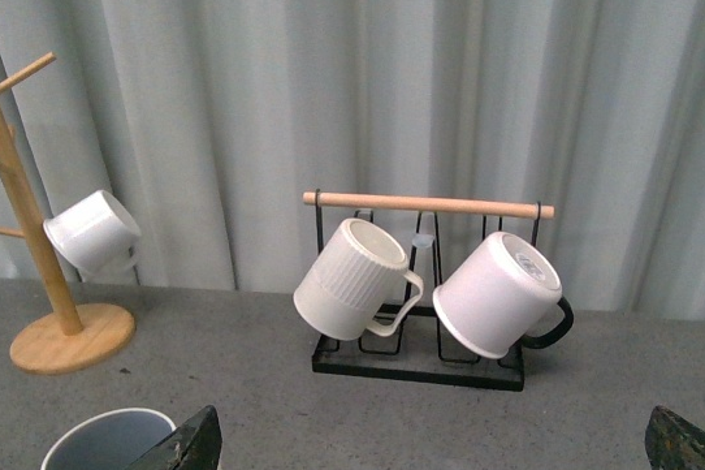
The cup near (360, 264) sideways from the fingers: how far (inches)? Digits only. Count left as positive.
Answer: 1.1
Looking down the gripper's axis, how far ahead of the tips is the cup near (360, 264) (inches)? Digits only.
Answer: 13.7
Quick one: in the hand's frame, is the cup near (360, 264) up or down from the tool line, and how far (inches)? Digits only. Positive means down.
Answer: 5.4
